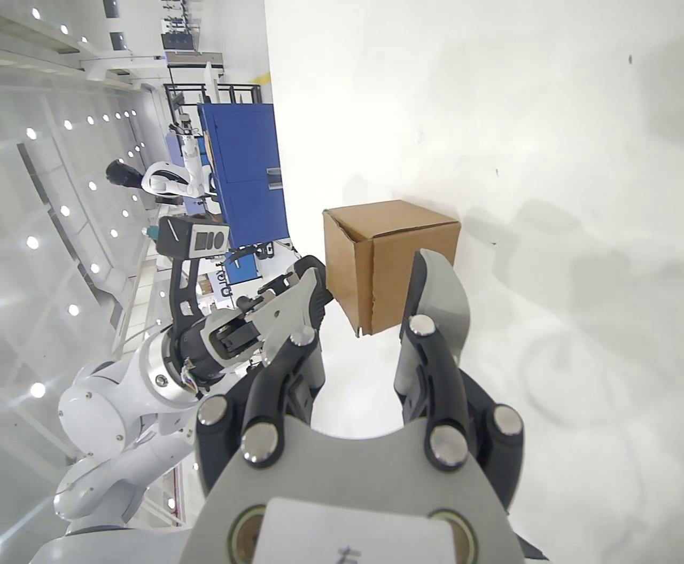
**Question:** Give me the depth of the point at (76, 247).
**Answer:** I'd say 391.3 centimetres.

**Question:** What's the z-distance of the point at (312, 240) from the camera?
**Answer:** 50.0 centimetres.

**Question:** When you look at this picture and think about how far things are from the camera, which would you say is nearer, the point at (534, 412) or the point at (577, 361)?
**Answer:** The point at (577, 361) is closer to the camera.

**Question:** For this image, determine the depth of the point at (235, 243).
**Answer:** About 123.3 centimetres from the camera.

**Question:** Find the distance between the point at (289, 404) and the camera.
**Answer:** That's 6.9 centimetres.

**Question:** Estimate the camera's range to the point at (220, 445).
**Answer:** Around 6.2 centimetres.

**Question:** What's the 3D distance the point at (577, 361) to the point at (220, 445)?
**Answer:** Roughly 19.0 centimetres in a straight line.

